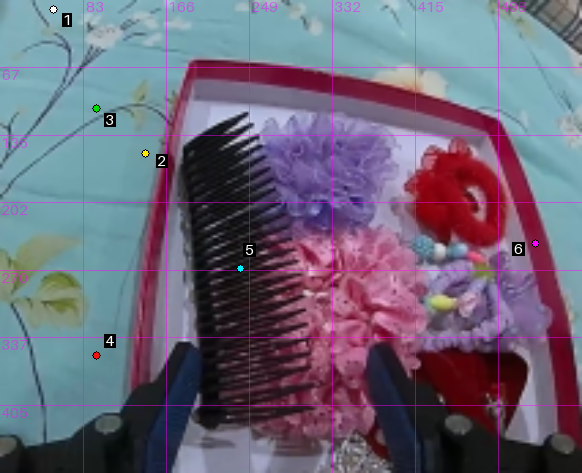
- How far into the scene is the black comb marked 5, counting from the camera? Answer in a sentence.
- The camera is 5.6 inches from the black comb marked 5.
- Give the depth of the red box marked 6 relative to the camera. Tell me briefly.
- Around 7.6 inches.
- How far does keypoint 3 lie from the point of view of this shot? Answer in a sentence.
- The camera is 7.4 inches from keypoint 3.
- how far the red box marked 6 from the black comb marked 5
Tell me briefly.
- Roughly 6.8 inches.
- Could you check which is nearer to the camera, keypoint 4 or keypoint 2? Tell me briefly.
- keypoint 4
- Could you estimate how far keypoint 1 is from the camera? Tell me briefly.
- 7.9 inches from the camera.
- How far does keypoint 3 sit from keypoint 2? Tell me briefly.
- 1.8 inches
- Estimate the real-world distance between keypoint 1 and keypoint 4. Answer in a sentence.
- My estimate is 9.7 inches.
